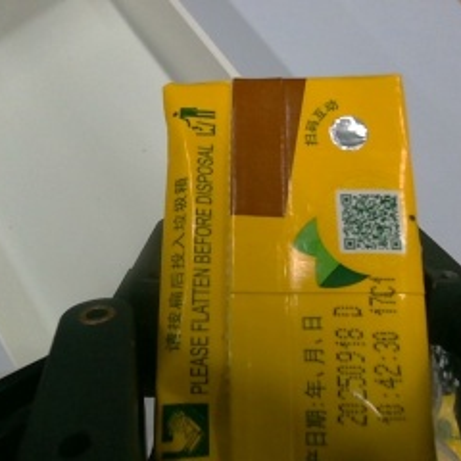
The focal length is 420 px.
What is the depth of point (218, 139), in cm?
8.0
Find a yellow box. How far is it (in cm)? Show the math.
Pixel: (294, 348)
Endpoints: (162, 267), (421, 267)
Span in pixels = 421 - 162 = 259 px
Actual span ≈ 4.7 cm
Distance from the camera = focal length · actual span / span in pixels = 420 · 4.7 / 259 = 7.6 cm
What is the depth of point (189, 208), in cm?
7.9
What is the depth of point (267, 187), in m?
0.078
